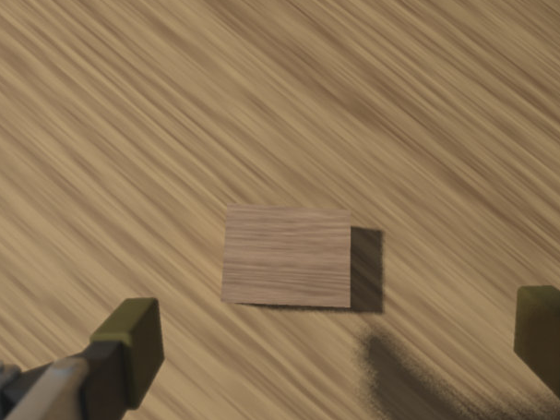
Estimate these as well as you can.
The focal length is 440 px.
Question: What's the distance to the point at column 547, row 128 from the camera position?
(A) 31 centimetres
(B) 15 centimetres
Answer: A

Question: What depth would a depth sensor at the camera report for the block at column 286, row 256?
(A) 23 centimetres
(B) 14 centimetres
Answer: A

Question: Depth reading at the point at column 357, row 304?
(A) 10 centimetres
(B) 28 centimetres
(C) 14 centimetres
(D) 20 centimetres
Answer: B

